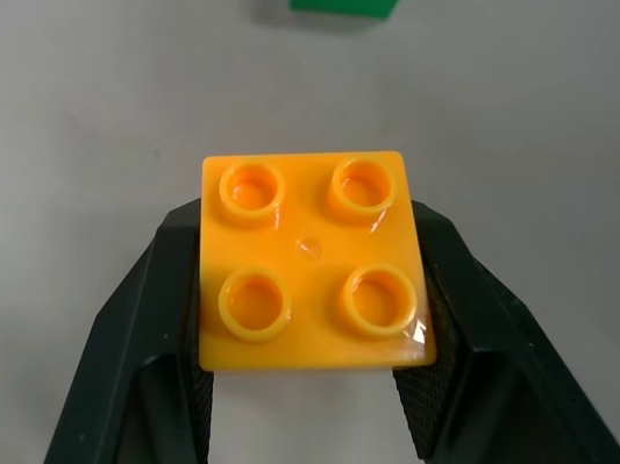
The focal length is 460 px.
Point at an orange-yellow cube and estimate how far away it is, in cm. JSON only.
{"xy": [311, 265], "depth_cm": 7.2}
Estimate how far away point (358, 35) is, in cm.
15.6
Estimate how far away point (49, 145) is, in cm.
13.8
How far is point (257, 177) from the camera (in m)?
0.078
